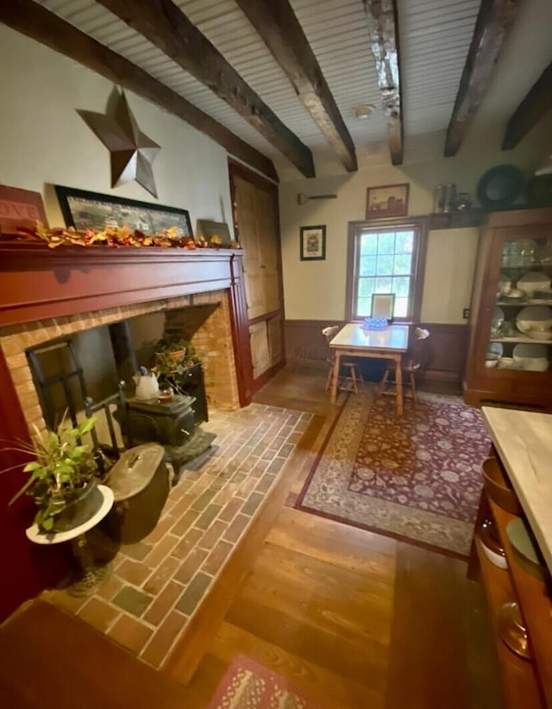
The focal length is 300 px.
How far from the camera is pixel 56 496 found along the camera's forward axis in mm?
1397

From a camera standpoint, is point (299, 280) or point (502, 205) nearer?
point (502, 205)

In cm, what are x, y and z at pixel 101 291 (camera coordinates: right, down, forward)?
(-102, -37, 176)

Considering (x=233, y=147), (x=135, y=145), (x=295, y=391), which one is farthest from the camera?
(x=295, y=391)

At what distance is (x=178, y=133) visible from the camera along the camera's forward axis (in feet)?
7.87

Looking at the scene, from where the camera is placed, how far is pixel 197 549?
5.88 feet

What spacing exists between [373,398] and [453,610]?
85.1 inches

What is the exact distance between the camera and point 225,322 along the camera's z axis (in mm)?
3082

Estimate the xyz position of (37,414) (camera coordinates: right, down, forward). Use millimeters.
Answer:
(-1184, 298, 1493)

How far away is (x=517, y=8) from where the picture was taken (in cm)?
138

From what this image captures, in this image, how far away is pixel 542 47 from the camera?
1844mm

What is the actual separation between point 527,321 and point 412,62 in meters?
2.50

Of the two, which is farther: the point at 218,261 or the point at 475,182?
the point at 475,182

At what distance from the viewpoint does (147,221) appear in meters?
2.15

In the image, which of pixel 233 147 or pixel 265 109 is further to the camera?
pixel 233 147

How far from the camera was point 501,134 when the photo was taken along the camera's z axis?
3051 millimetres

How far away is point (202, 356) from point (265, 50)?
8.09 ft

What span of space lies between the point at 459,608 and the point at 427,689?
1.28ft

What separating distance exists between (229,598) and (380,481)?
127 cm

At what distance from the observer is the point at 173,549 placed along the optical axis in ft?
5.88

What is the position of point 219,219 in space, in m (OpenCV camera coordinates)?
(-0.56, -1.33, 2.96)

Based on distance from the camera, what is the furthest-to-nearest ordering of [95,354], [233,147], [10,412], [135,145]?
[233,147]
[95,354]
[135,145]
[10,412]

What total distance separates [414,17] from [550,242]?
2.32 meters
